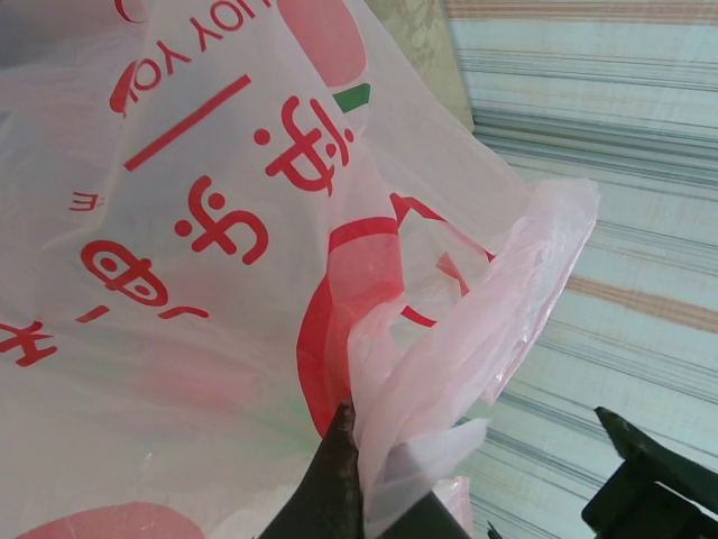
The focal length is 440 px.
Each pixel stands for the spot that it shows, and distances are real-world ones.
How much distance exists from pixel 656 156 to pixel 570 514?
0.612 m

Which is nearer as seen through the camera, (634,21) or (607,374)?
(634,21)

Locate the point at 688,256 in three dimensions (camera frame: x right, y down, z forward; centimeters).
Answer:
(54.6, -1.7, 70.8)

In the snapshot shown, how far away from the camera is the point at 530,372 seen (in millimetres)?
763

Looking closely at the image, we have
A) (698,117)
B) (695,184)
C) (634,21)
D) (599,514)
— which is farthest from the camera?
(695,184)

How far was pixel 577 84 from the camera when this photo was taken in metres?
0.676

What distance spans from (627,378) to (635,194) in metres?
0.314

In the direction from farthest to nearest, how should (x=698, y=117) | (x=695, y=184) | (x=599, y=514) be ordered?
(x=695, y=184) > (x=698, y=117) > (x=599, y=514)

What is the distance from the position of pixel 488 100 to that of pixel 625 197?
0.968 ft

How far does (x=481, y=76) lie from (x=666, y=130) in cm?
31.1

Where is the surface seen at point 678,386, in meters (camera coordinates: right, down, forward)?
(0.509, 0.189, 0.679)

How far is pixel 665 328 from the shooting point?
0.701 m

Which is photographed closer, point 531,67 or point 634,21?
point 634,21

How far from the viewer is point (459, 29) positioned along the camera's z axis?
2.118 feet

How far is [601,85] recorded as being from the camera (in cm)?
65.7

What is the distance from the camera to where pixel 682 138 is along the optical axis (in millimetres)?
707

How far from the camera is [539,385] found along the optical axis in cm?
75.3

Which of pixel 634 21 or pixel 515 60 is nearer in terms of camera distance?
pixel 634 21

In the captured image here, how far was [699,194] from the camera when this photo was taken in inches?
28.24

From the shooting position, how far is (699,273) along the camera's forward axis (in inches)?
27.47

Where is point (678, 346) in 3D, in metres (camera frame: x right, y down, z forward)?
(0.516, 0.127, 0.690)

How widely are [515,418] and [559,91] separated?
553mm

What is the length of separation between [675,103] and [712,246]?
240 millimetres
